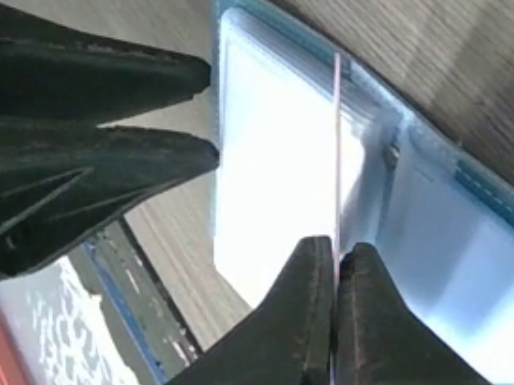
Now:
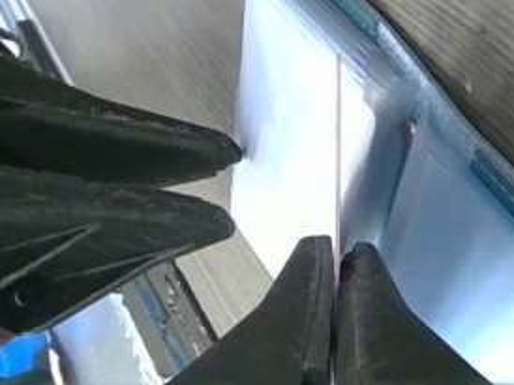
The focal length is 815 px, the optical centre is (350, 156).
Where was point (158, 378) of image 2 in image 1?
[83, 290]
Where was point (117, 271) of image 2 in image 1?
moved
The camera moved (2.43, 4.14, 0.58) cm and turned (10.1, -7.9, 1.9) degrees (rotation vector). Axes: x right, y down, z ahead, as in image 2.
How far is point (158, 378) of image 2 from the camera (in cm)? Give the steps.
In image 1: (83, 290)
Lens distortion: small
Corrected for the turn = (83, 290) rotated by (-10.1, 7.9, -1.9) degrees = (201, 443)
Disparity in y = 443 - 378 = 65 px
Pixels from centre = 443 - 156 = 287 px
Depth = (focal length · move down - pixels from centre · move ahead) / disparity = (815 · 4.14 - 287 · 0.58) / 65 = (3374.1 - 166.46) / 65 = 3207.64 / 65 = 49.3 cm
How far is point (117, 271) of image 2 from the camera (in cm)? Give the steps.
In image 1: it moved, so can't triangulate
Estimated depth ≈ 23.9 cm
